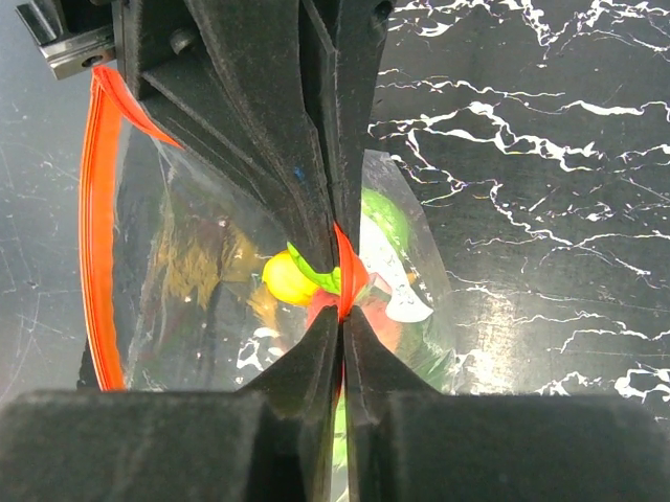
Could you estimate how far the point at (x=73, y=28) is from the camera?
Its depth is about 11.9 cm.
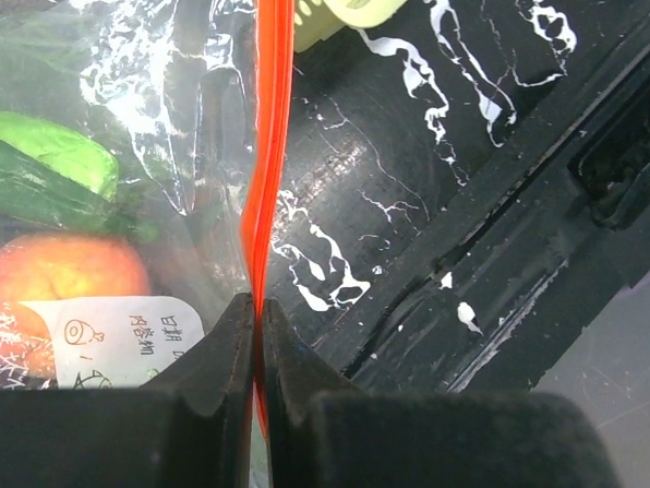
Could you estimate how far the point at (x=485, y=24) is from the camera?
Its depth is about 33.2 cm.
